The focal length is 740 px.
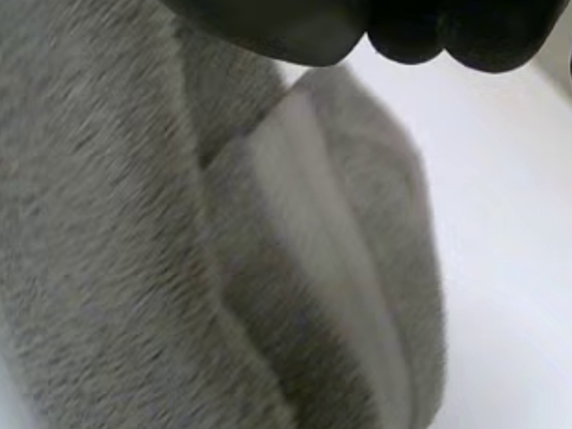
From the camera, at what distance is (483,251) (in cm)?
47.2

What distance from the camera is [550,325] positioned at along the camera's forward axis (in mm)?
448

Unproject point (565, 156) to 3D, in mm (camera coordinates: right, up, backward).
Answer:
(245, 49, -617)

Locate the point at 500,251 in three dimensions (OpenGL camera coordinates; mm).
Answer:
(143, -25, -480)

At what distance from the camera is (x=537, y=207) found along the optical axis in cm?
53.7

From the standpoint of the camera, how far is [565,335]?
44.9 centimetres

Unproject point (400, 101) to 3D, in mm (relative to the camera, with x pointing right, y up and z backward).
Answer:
(88, 88, -557)

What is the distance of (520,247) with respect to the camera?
1.618 feet

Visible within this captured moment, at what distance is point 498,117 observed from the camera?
2.016 feet

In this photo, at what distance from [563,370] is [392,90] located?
0.25 meters

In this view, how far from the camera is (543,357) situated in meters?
0.43

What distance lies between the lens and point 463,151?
547 mm

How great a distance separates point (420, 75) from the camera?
0.60 meters
